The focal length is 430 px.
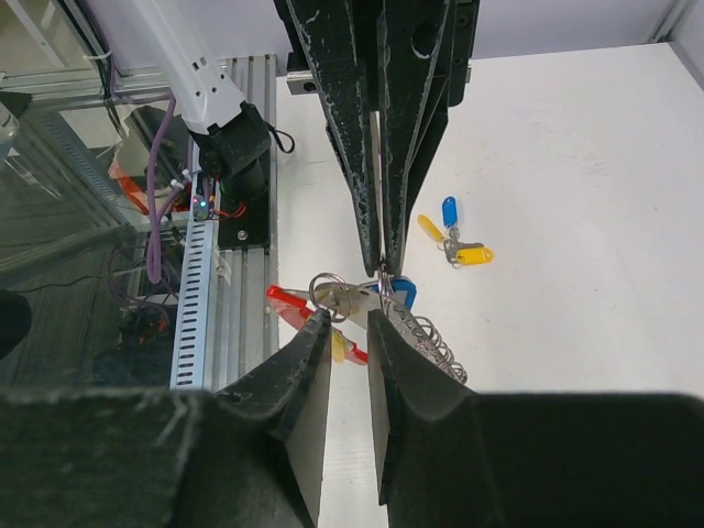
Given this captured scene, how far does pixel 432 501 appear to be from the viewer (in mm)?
54

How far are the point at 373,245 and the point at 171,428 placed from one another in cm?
12.8

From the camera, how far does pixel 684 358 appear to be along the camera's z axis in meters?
0.484

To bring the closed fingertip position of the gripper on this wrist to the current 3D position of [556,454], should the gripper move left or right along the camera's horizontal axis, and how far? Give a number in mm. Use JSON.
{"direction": "right", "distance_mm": 16}

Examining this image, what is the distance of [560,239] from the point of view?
56.6 centimetres

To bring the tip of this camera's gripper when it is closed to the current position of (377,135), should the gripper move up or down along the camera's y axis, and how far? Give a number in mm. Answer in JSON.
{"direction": "up", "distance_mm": 63}

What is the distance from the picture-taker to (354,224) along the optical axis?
0.588m

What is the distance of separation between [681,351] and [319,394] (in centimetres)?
55.1

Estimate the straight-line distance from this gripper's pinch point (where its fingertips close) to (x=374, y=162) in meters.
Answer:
0.054

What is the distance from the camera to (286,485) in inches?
2.43

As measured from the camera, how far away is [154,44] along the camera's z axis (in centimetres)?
41.9

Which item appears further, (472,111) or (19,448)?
(472,111)

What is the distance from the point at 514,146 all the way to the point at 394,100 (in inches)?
22.78

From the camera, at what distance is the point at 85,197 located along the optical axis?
100.2 centimetres

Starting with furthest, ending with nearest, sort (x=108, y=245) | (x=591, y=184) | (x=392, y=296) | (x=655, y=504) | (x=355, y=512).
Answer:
(x=108, y=245) → (x=591, y=184) → (x=355, y=512) → (x=392, y=296) → (x=655, y=504)

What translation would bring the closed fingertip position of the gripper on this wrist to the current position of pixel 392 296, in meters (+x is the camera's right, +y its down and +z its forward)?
(0.017, -0.006, 0.021)

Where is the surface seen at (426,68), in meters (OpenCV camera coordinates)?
(0.022, -0.060, 0.129)

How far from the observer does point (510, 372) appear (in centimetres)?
48.4

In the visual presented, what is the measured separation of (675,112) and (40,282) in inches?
48.44

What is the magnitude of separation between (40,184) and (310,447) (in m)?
0.973

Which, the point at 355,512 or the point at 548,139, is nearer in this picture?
the point at 355,512

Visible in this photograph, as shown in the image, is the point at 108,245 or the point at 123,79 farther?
the point at 108,245

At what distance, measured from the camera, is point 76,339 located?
3.902 ft

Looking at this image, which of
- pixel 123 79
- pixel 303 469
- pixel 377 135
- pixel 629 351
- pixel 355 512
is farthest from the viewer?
pixel 123 79

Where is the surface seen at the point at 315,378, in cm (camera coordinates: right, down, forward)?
(-0.8, 2.4, 9.0)

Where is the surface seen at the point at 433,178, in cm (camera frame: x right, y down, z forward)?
(11.7, -12.9, 62.4)

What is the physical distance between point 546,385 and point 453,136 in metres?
0.388
